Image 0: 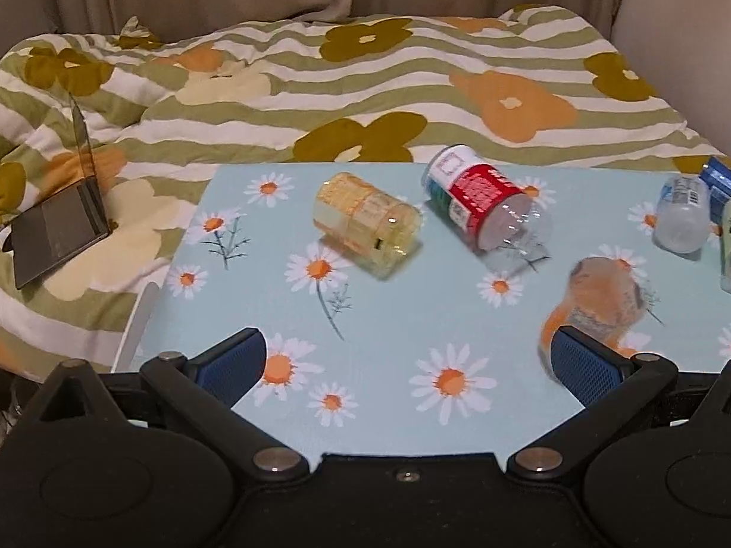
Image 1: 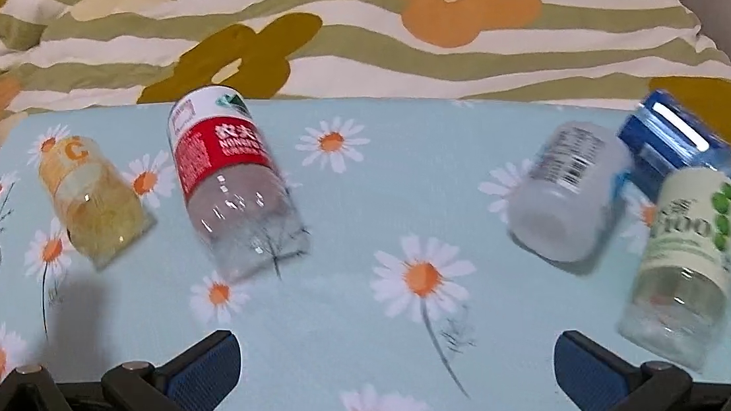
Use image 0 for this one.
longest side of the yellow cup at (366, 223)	9.9 centimetres
